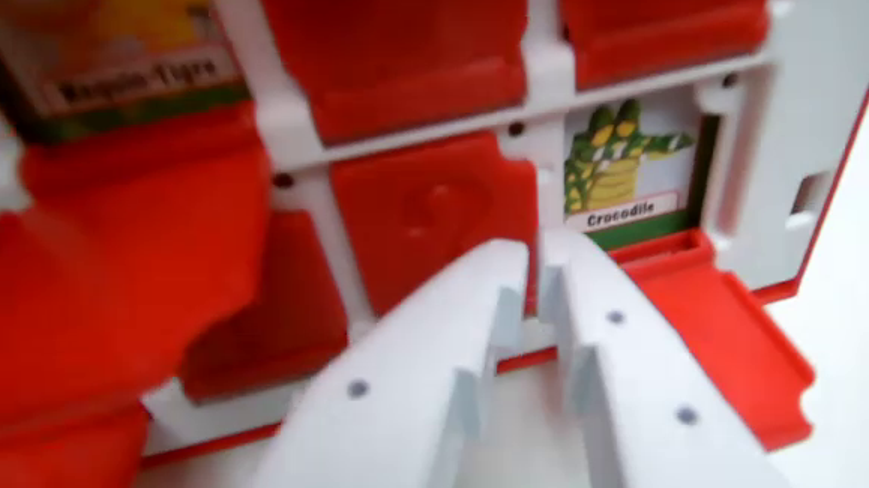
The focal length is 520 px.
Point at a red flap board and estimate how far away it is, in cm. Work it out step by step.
Pixel: (745, 352)
Edge pixels: (655, 241), (808, 433)
Size in pixels = √((808 − 655)² + (433 − 241)²) = 246 px
Physical size ≈ 3.7 cm
Distance = focal length × physical size ÷ size in pixels = 520 × 3.7 ÷ 246 = 7.8 cm
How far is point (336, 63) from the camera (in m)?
0.06
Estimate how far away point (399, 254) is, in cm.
7.7
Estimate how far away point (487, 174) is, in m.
0.07
